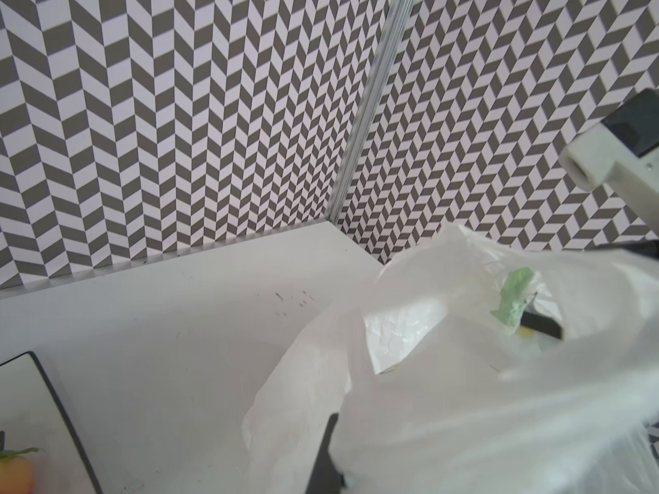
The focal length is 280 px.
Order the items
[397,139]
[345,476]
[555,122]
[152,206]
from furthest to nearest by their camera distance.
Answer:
[397,139] > [555,122] > [152,206] > [345,476]

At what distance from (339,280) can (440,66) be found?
0.458 metres

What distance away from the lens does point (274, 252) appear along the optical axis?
60.3 cm

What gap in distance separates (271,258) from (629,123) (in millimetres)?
520

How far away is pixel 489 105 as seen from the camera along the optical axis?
0.545 metres

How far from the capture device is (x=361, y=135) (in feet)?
2.317

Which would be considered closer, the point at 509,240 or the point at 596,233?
the point at 596,233

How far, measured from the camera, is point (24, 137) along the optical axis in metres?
0.311

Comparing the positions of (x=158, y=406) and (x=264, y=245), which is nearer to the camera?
(x=158, y=406)

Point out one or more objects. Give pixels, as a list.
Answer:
- film (468, 406)

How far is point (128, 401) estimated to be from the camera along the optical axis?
298 millimetres

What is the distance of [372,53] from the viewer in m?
0.621

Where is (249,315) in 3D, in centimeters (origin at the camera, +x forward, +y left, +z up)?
(44.6, 13.0, -10.8)

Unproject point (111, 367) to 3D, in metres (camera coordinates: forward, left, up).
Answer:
(0.320, 0.260, -0.135)

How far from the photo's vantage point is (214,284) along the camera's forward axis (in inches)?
18.51

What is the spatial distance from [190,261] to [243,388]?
243 mm

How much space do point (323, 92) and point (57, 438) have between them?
0.616 meters

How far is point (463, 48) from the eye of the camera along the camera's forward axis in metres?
0.548
